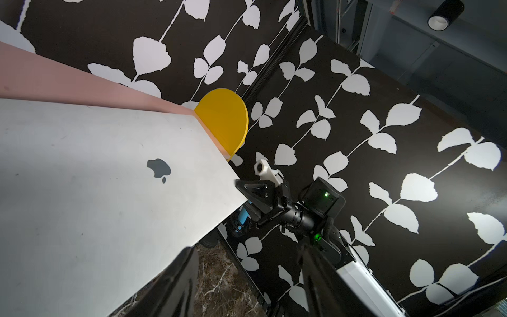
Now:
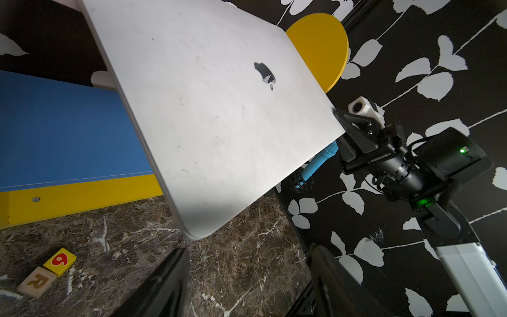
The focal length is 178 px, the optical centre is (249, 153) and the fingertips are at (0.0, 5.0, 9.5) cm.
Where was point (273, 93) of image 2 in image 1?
[165, 185]
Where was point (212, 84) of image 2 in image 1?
[85, 200]
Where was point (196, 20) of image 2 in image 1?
[82, 137]
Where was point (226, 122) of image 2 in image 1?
[93, 237]
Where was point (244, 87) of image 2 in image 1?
[129, 190]
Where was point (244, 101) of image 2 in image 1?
[123, 206]
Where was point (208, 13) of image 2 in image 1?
[99, 124]
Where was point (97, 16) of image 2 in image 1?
out of view
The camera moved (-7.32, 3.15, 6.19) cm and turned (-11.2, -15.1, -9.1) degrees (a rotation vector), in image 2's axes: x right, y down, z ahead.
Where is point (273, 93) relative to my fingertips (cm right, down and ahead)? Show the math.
In image 1: (165, 185)
Lens distortion: small
With the camera's turn undone = (165, 185) rotated by (11.2, 15.1, 9.1) degrees = (217, 140)
Parallax in x = 217 - 273 = -56 px
Pixels from centre = 217 - 249 = -32 px
Depth = (focal length * move right - pixels from centre * move ahead) / parallax = (178 * (-7.32) - (-32) * 6.19) / (-56) = (-1302.96 - (-198.08)) / (-56) = -1104.88 / (-56) = 19.7 cm
Right of the camera ~ 2.7 cm
Down from the camera ~ -6.2 cm
Offset = (right, down, depth) - fingertips = (2.7, -6.2, 19.7) - (0.0, 5.0, 9.5) = (2.7, -11.2, 10.2) cm
Would closing now pinch that exact spot? no
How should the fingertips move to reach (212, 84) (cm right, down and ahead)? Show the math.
In image 1: (85, 200)
Lens distortion: small, but non-square pixels can throw off triangulation
Depth ~ 13.6 cm
Right of the camera ~ -2.8 cm
Down from the camera ~ -4.9 cm
Offset = (right, down, depth) - fingertips = (-2.8, -4.9, 13.6) - (0.0, 5.0, 9.5) = (-2.8, -9.9, 4.1) cm
Would closing now pinch that exact spot? no
